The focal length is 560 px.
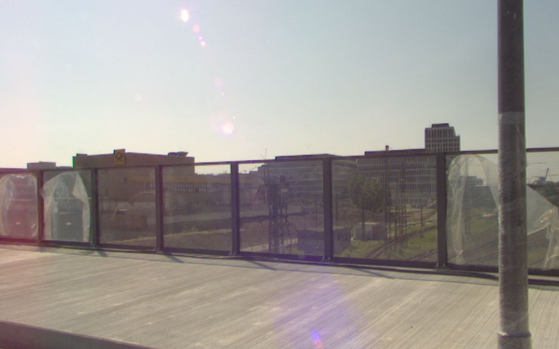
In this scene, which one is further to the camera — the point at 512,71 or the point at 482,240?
the point at 482,240

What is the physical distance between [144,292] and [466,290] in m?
4.28

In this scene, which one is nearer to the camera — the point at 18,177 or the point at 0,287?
the point at 0,287

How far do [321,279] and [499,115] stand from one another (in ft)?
15.1

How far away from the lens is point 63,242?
13.6 meters

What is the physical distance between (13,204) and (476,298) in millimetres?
12297

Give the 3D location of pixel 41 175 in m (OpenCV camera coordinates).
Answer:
(-6.03, 0.04, 13.90)

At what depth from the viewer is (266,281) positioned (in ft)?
26.6

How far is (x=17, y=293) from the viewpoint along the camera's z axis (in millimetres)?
7512

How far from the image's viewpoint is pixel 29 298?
23.7ft

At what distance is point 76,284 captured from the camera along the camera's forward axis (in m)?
8.10

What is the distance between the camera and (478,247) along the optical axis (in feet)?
28.5

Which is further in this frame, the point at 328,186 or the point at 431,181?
the point at 328,186

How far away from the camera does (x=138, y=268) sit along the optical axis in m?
9.55

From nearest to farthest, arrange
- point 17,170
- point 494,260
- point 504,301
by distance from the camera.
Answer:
point 504,301 < point 494,260 < point 17,170

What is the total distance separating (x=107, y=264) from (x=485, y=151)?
22.2 ft

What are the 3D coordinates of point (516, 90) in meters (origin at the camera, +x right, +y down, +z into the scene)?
(1.75, -0.59, 4.18)

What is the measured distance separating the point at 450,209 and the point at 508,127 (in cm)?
481

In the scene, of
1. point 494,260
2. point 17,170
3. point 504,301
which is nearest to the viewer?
point 504,301

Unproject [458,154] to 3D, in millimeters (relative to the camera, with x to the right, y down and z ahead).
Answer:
(2819, -297, 8887)

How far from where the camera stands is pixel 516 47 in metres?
4.22

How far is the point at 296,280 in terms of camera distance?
26.6ft

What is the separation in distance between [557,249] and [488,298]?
202cm
